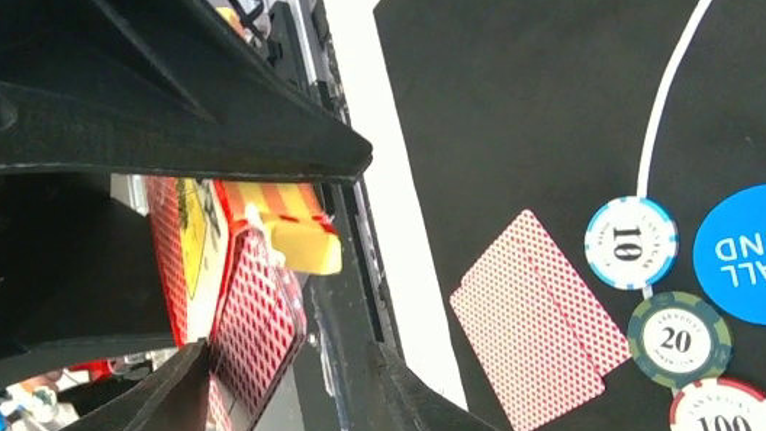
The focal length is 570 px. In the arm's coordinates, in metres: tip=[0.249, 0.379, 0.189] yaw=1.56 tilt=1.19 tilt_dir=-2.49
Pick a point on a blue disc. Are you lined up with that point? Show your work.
Blue disc: pixel (733, 250)
Spot straight below the gripper: (642, 310)
Gap right in the image ≈ 0.035 m
Gap up in the image ≈ 0.025 m
Image right, in the arm's axes = (cos(yaw), sin(yaw)) = (cos(1.56), sin(1.56)) = (0.011, 1.000)
Image up, in the arm's axes = (-sin(yaw), cos(yaw)) = (-1.000, 0.011)
Move = gap right · image right + gap up · image up = 0.035 · (0.011, 1.000) + 0.025 · (-1.000, 0.011) = (-0.025, 0.035) m
New position = tip + move = (0.249, 0.379) + (-0.025, 0.035) = (0.224, 0.414) m
Length of the move = √((-0.025)² + 0.035²) = 0.043 m
Lined up (within 0.02 m)? 0.043 ≥ 0.02, so no
